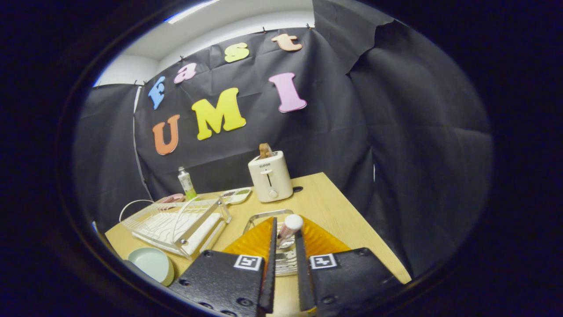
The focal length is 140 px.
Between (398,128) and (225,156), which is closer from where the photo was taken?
(398,128)

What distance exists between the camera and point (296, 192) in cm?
50.5

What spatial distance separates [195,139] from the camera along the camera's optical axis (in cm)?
77.2

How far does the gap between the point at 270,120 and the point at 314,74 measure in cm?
45.9

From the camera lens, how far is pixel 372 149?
730mm

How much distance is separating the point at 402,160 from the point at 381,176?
0.771ft

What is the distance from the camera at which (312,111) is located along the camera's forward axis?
76.6 cm

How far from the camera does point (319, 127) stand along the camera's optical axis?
2.559 feet

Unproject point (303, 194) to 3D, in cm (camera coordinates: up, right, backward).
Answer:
(-12.5, 6.2, -47.1)

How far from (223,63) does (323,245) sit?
3.931ft

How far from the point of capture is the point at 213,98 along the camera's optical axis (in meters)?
0.75

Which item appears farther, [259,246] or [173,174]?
[173,174]

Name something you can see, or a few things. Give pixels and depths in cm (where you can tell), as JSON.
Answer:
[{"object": "pale green round plate", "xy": [154, 264]}, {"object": "small square fiducial marker", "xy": [248, 263], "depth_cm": 5.5}, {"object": "wire basket", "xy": [264, 216]}, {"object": "wooden table", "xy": [334, 211], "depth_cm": 31.7}, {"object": "white dish rack", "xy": [176, 222], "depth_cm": 31.8}, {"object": "rounded white-and-pink spoon handle", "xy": [288, 226]}]

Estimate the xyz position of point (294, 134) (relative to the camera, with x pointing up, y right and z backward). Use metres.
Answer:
(0.178, 0.050, -0.786)

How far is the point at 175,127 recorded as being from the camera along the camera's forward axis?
746 millimetres

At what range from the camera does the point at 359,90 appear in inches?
25.35

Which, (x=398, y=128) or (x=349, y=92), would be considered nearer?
(x=398, y=128)

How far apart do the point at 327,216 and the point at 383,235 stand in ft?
2.34
